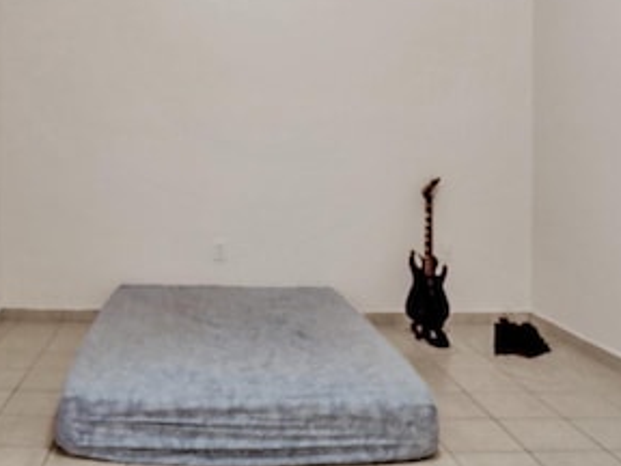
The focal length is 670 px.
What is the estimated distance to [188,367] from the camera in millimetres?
2771

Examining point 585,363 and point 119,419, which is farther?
point 585,363

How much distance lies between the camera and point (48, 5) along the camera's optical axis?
3.84m

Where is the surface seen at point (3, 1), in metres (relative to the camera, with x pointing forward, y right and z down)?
(3.79, -1.94, -1.46)

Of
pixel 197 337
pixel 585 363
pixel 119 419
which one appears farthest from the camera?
pixel 585 363

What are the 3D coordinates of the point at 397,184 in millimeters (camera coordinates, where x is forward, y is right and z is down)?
(4379, 517, -326)

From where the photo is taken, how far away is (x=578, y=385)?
3.62 metres

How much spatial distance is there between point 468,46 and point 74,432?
10.7ft

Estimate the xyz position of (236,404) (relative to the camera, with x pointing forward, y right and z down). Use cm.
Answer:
(257, -29, 62)

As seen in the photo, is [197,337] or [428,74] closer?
[197,337]

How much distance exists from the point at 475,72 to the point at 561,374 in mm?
1819

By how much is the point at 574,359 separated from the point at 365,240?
1257mm

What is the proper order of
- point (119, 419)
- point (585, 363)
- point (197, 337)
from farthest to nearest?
1. point (585, 363)
2. point (197, 337)
3. point (119, 419)

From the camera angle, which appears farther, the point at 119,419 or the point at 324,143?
the point at 324,143

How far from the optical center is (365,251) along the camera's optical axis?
440cm

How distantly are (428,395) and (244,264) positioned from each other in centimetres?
182

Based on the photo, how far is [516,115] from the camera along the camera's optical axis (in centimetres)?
446

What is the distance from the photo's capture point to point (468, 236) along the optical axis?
4504mm

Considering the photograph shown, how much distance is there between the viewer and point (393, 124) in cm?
433

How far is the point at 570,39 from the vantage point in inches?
158

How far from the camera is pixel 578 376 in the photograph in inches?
147

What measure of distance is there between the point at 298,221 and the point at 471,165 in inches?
44.8

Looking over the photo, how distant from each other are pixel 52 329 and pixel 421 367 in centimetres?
214
